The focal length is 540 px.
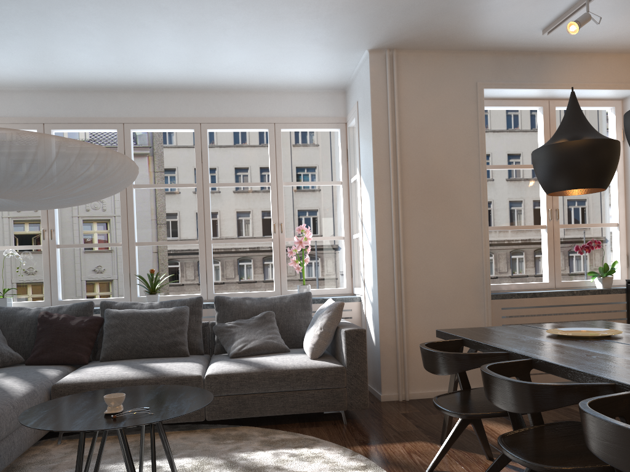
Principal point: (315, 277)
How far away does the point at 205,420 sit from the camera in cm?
397

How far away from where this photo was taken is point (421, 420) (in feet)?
12.3

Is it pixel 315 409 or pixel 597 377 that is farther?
pixel 315 409

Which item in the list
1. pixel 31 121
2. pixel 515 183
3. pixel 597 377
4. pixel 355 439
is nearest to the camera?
pixel 597 377

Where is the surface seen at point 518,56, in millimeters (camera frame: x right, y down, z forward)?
(1677, -1811, 4473)

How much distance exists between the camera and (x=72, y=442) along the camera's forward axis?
3.50m

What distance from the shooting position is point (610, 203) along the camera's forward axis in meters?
52.9

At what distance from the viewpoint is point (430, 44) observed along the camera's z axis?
4.24 metres

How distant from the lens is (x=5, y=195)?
7.92ft

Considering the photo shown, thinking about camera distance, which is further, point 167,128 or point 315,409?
point 167,128

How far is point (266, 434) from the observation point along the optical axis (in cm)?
354

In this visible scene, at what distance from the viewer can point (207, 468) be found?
294cm

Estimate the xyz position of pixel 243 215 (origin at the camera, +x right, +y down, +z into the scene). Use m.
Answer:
(-7.73, -6.69, 59.15)

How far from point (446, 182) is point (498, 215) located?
48258 mm

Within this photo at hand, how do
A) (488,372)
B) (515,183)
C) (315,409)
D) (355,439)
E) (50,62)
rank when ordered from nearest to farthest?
1. (488,372)
2. (355,439)
3. (315,409)
4. (50,62)
5. (515,183)

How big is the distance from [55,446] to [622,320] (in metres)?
4.45

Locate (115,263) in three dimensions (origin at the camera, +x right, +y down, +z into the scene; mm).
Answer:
(-21482, -1457, 58541)

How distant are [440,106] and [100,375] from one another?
10.7 feet

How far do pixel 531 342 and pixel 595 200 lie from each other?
51.8 meters

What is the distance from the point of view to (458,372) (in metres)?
2.42

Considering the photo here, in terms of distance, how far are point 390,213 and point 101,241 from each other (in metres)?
59.2

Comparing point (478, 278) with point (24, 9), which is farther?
point (478, 278)

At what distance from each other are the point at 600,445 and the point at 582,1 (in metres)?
3.32
